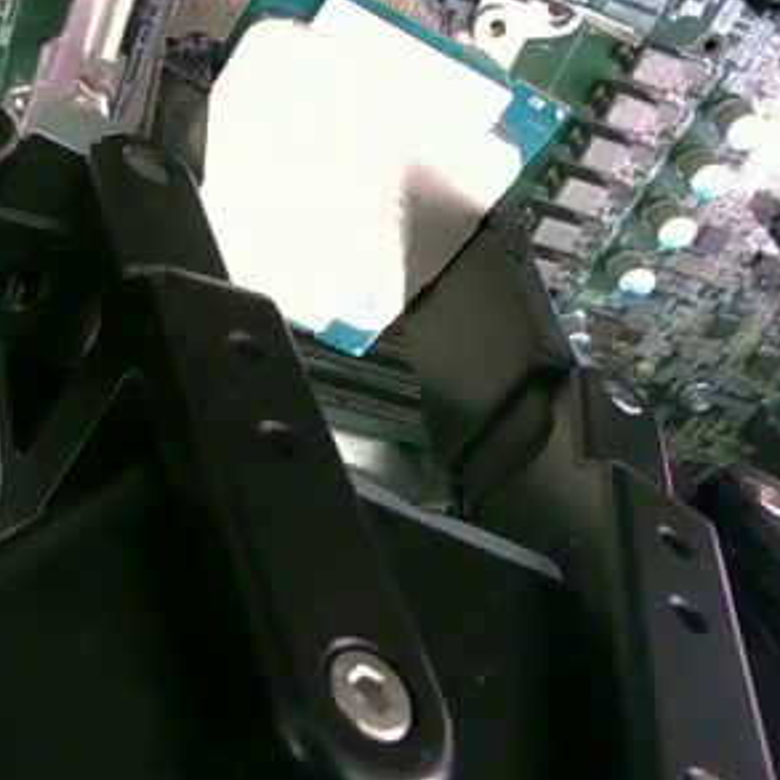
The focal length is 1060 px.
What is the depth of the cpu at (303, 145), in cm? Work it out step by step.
Actual size ~ 4.3 cm
Edge pixels: (207, 94), (468, 234)
Apparent size = sqrt((468 - 207)**2 + (234 - 94)**2) = 296 px
Distance from the camera = focal length * actual size / apparent size = 1060 * 4.3 / 296 = 15.4 cm
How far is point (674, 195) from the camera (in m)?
0.23
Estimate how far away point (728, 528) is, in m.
0.11
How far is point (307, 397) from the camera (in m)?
0.09
